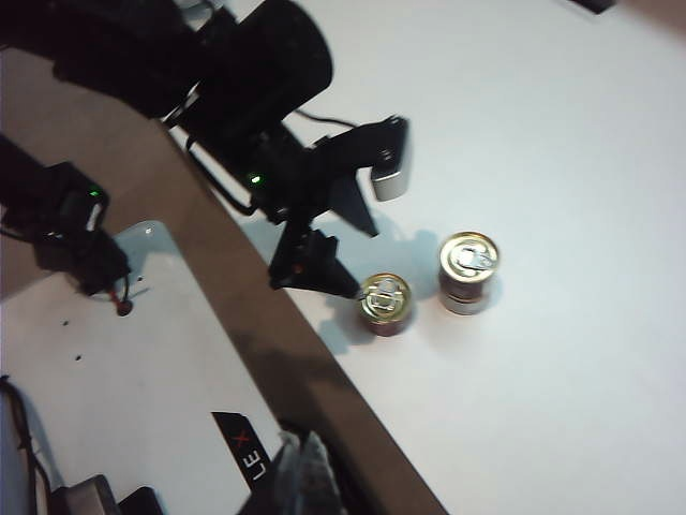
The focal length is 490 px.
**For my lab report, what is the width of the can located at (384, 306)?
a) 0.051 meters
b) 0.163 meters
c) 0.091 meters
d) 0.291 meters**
a

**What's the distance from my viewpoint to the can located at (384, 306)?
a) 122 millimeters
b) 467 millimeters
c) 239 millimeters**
b

